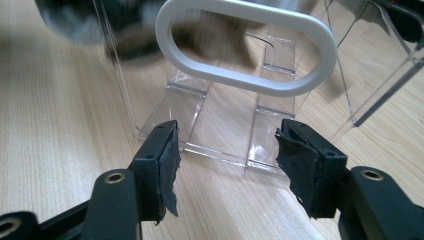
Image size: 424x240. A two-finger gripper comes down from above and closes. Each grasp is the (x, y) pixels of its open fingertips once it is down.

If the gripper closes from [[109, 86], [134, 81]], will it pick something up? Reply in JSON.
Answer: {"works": true}

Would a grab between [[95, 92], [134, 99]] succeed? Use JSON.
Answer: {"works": false, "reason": "slips"}

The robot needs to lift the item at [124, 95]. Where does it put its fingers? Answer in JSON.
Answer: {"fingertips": [[106, 80], [141, 90]]}

